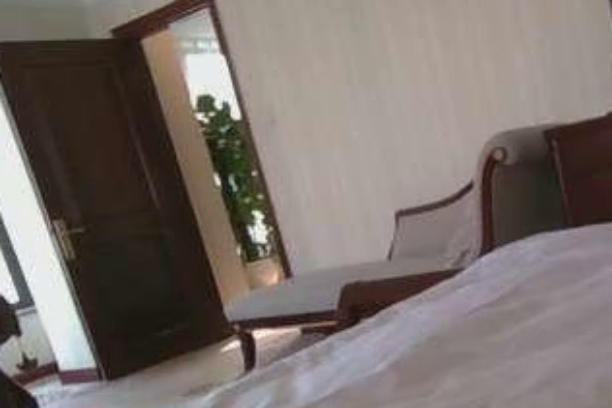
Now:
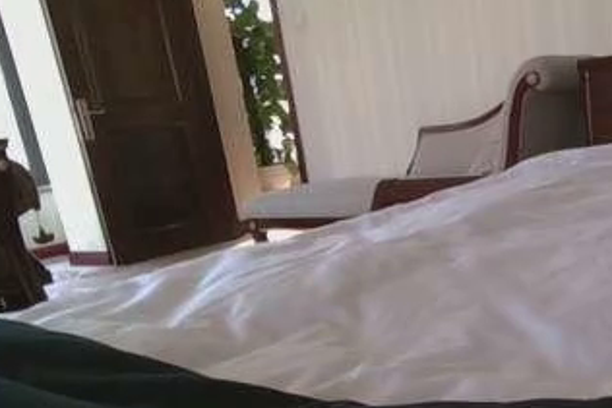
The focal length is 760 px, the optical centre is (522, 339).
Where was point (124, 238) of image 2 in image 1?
[112, 353]
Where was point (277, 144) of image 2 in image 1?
[261, 238]
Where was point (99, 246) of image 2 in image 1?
[88, 363]
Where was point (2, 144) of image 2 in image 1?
out of view
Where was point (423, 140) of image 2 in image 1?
[400, 223]
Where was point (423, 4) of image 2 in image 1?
[387, 91]
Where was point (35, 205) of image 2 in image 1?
[16, 333]
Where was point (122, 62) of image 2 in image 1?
[98, 179]
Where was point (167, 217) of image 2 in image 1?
[155, 326]
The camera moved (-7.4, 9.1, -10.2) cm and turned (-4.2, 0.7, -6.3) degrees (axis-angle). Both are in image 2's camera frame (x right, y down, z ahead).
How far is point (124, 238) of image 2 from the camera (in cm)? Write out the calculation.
In image 1: (112, 353)
Lens distortion: small
With the camera's turn undone = (112, 353) rotated by (4.2, -0.7, 6.3) degrees = (103, 251)
Parallax in x = 103 - 124 = -21 px
Pixels from centre = 103 - 522 = -419 px
Depth = (focal length * move right - pixels from centre * move ahead) / parallax = (760 * (-7.4) - (-419) * (-10.2)) / (-21) = (-5624 - 4273.8) / (-21) = -9897.8 / (-21) = 471.3 cm
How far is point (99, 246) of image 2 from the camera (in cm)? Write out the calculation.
In image 1: (88, 363)
Lens distortion: small
With the camera's turn undone = (88, 363) rotated by (4.2, -0.7, 6.3) degrees = (77, 259)
Parallax in x = 77 - 99 = -22 px
Pixels from centre = 77 - 522 = -445 px
Depth = (focal length * move right - pixels from centre * move ahead) / parallax = (760 * (-7.4) - (-445) * (-10.2)) / (-22) = (-5624 - 4539) / (-22) = -10163 / (-22) = 462.0 cm
